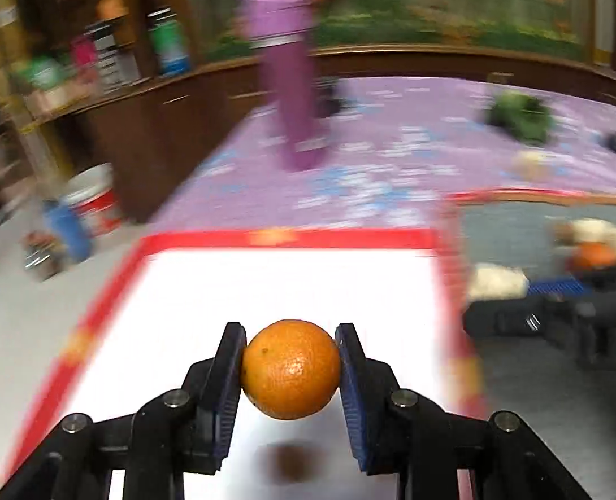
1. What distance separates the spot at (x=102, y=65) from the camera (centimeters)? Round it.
136 cm
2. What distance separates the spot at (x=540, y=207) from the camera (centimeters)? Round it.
30 cm
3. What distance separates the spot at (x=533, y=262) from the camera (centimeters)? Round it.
25 cm
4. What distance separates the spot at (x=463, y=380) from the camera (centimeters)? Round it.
19 cm
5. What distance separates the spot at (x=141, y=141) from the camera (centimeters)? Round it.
140 cm
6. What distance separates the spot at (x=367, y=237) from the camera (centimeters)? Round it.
29 cm
